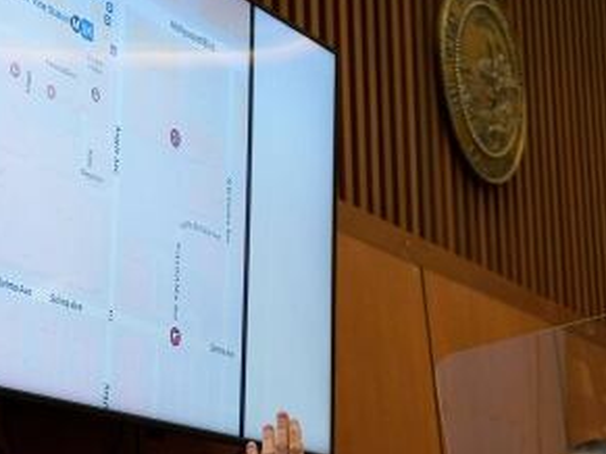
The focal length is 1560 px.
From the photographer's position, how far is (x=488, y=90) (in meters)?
5.08

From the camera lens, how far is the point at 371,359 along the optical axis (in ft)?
13.1

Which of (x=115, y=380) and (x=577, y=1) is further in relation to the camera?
(x=577, y=1)

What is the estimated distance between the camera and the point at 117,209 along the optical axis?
287cm

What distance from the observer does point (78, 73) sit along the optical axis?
2.85m

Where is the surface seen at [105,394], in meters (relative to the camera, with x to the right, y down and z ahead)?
(-0.35, 0.30, 2.79)

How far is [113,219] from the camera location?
9.37ft

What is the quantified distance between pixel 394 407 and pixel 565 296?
1487 mm

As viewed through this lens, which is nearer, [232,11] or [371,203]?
[232,11]

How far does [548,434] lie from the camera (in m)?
4.21

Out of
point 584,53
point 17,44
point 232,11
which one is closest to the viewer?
point 17,44

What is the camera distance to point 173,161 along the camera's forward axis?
305 cm

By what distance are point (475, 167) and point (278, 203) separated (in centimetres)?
162

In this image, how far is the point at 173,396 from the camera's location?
9.67 feet

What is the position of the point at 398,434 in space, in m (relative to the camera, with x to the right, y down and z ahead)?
(0.25, 0.54, 4.02)

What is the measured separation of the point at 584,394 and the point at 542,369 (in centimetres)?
26

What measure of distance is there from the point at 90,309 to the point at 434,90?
7.25ft

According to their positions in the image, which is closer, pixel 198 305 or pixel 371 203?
pixel 198 305

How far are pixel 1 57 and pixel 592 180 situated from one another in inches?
140

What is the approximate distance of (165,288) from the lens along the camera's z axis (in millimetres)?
2967

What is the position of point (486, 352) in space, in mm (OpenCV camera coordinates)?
(500, 344, 4224)

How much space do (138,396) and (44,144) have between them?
494 mm

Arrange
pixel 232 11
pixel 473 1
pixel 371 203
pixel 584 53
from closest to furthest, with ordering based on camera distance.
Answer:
pixel 232 11, pixel 371 203, pixel 473 1, pixel 584 53
